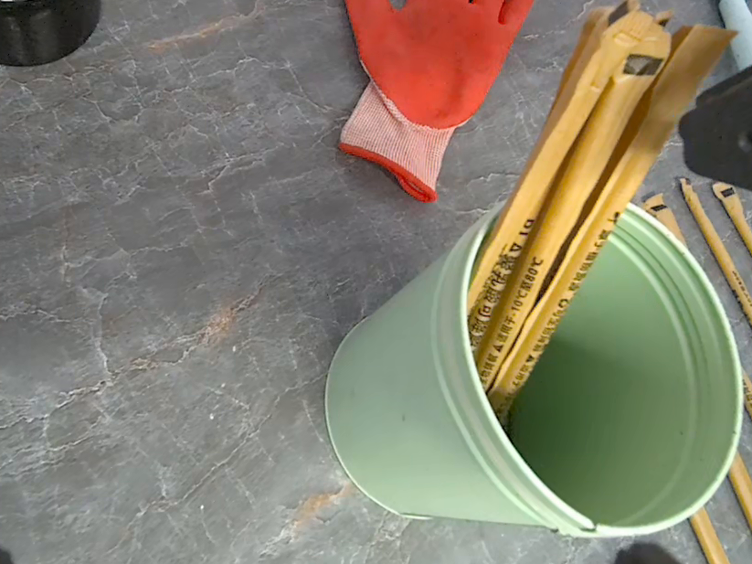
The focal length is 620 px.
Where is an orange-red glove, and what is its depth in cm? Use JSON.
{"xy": [437, 45], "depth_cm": 41.9}
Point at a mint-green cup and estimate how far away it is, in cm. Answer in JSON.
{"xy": [619, 376], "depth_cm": 25.4}
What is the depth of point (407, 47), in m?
0.414
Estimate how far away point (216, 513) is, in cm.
29.7
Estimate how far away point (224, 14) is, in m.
0.403
